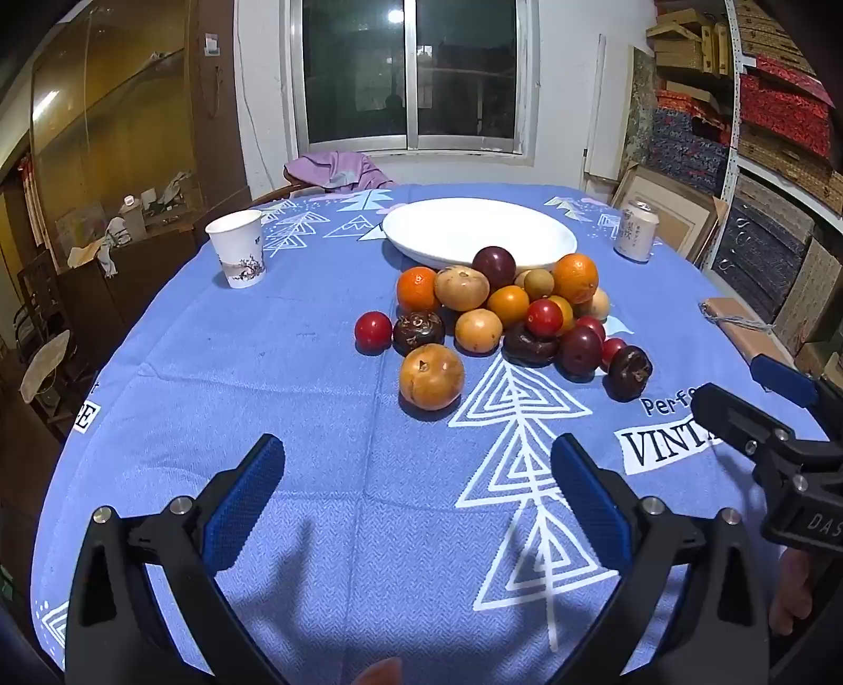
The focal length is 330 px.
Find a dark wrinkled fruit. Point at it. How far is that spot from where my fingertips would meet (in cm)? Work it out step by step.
Where the fingertips would meet: at (416, 432), depth ≈ 13.1 cm
Dark wrinkled fruit: at (417, 329), depth ≈ 25.9 cm
Forward = object depth − fingertip depth = 25.9 − 13.1 = 12.8 cm
Right of the fingertips ≈ 0.0 cm
Down from the fingertips ≈ -4.9 cm
Distance = √(forward² + right² + down²) = √(12.8² + 0.0² + (-4.9)²) = 13.7 cm
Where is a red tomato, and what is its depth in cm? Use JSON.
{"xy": [542, 320], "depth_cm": 23.9}
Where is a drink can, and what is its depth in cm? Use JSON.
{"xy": [639, 222], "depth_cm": 38.1}
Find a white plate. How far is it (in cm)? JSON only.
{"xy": [440, 234], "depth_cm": 44.1}
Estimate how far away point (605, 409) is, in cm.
21.5
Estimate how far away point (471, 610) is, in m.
0.119
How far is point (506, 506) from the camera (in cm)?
16.3
